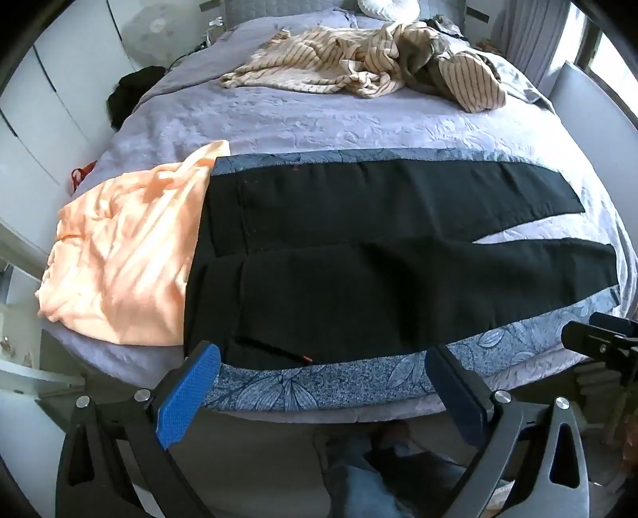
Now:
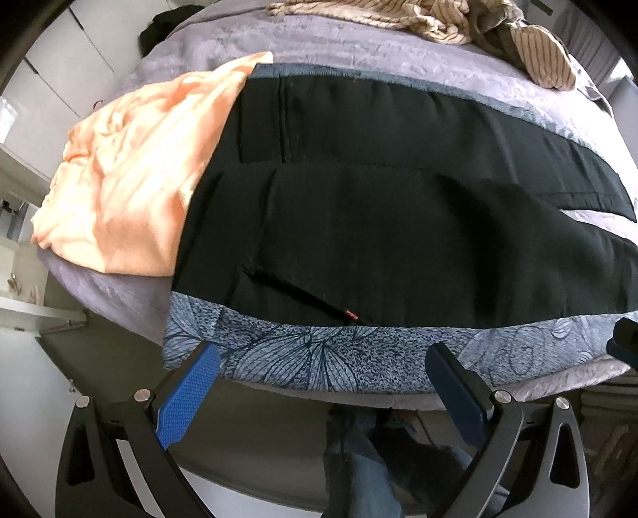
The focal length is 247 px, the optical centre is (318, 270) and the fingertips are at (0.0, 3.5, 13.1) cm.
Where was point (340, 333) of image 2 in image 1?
[301, 372]
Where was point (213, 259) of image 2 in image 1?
[209, 332]
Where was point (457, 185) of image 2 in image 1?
[377, 247]
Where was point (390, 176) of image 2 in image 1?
[325, 252]
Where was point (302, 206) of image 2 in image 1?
[264, 287]
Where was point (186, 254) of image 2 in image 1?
[190, 329]
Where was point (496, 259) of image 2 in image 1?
[414, 298]
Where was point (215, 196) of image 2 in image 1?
[204, 284]
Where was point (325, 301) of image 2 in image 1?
[289, 351]
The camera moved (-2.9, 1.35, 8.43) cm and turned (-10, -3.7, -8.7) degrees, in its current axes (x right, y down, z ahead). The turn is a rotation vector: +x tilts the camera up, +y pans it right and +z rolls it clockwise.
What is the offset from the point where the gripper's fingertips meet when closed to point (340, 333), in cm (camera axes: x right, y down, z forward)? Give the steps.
Match in image 1: (301, 372)
Lens distortion: too large to triangulate
Depth by eye: about 16.7 cm
Right of the camera = (x - centre x) * depth / focal length = (340 - 318) * 16.7 / 247 = 1.5 cm
Down from the camera = (y - centre y) * depth / focal length = (333 - 270) * 16.7 / 247 = 4.3 cm
From the fingertips = (right, down, depth) - fingertips = (1.5, 4.3, 16.7) - (0.0, 3.5, 13.1) = (1.5, 0.8, 3.6) cm
If I closed now, would that point be between the fingertips? no
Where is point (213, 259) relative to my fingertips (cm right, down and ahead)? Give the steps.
Match in image 1: (209, 332)
Lens distortion: too large to triangulate
Depth by eye: about 17.4 cm
Right of the camera: about -7.9 cm
Down from the camera: about -0.8 cm
From the fingertips = (right, down, depth) - fingertips = (-7.9, -0.8, 17.4) - (0.0, 3.5, 13.1) = (-7.9, -4.3, 4.3) cm
If I closed now, would that point be between the fingertips? no
